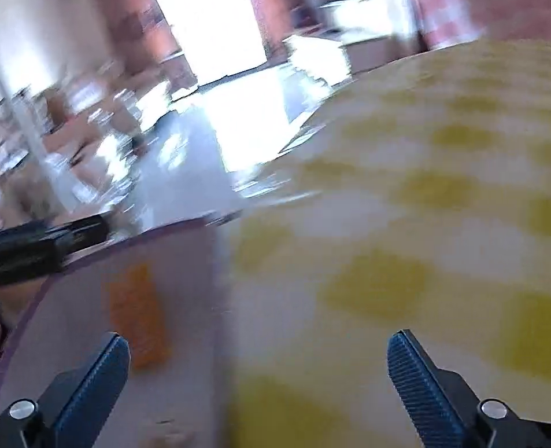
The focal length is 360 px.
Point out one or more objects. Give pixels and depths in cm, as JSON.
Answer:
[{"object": "bench", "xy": [461, 262], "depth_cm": 21.8}]

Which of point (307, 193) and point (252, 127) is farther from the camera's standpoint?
point (252, 127)

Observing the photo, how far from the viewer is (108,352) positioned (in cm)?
8.9

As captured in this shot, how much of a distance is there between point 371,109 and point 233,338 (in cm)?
38.8

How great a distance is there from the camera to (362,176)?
338mm

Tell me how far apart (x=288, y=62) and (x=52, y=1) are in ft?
11.768

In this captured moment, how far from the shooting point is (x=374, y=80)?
0.601m

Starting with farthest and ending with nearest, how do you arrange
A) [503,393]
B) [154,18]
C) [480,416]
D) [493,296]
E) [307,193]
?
1. [154,18]
2. [307,193]
3. [493,296]
4. [503,393]
5. [480,416]

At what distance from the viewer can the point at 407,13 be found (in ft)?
7.603

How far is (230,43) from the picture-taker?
4.834 meters

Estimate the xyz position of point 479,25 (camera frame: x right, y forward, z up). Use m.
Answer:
(0.727, 0.966, 0.707)

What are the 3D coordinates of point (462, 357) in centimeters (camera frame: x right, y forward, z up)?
(10.2, 16.4, -7.1)

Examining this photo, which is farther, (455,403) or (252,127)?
(252,127)

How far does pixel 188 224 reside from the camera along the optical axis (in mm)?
410

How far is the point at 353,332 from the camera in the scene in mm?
200

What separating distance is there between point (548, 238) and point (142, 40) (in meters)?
5.532

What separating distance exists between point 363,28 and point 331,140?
3527mm

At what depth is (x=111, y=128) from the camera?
301.8cm
